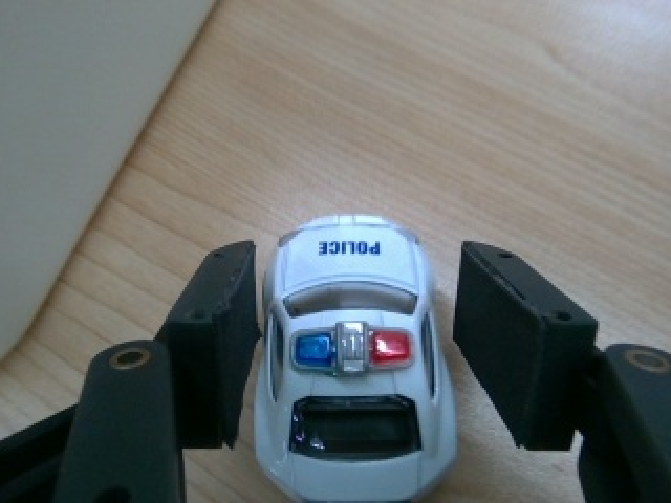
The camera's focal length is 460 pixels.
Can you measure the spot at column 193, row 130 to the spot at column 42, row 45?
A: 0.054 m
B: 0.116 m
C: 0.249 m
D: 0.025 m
A
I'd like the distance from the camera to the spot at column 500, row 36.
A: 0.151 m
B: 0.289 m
A
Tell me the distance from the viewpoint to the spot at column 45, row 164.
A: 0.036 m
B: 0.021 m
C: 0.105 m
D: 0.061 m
C
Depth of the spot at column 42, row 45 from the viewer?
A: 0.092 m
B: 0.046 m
A
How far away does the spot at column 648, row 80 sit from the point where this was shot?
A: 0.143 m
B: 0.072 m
A
